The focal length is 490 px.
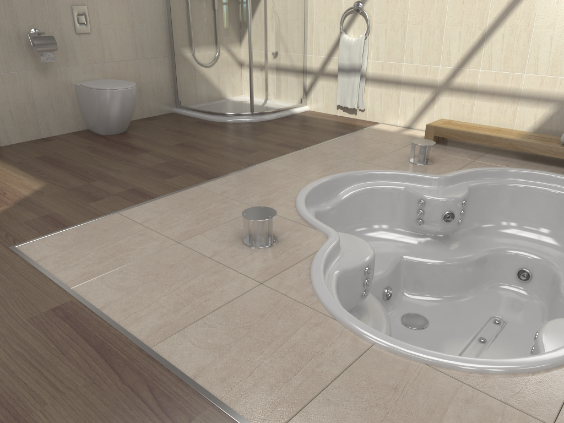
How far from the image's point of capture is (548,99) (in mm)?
3247

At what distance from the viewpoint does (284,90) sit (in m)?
4.34

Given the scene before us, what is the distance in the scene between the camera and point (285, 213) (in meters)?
2.41

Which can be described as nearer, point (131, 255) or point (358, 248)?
point (131, 255)

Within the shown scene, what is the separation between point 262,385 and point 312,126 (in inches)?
116

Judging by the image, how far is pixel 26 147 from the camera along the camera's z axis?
3498mm

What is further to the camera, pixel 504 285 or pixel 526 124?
pixel 526 124

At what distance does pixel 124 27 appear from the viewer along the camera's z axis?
3.99 meters

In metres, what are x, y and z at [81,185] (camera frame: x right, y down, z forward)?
(-1.14, -0.15, 2.78)

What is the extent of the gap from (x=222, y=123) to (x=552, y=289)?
9.05 ft

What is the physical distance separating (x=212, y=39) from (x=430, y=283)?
2596 millimetres

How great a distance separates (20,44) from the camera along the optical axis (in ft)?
11.3

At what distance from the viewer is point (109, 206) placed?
250cm

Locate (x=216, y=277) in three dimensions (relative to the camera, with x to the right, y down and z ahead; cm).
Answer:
(-25, 25, 186)

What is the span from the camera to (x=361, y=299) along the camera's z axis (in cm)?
215

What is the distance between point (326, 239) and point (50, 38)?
2627mm

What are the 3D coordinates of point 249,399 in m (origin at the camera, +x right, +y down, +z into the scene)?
(-0.09, 0.50, 1.30)

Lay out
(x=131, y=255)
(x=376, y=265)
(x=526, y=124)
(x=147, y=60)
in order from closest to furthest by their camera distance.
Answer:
(x=131, y=255) → (x=376, y=265) → (x=526, y=124) → (x=147, y=60)

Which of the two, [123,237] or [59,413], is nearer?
[59,413]

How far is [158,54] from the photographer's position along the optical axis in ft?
14.1

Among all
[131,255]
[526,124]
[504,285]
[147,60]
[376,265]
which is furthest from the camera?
[147,60]

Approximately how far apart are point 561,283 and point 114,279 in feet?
7.31

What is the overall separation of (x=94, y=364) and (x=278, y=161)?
6.57 ft
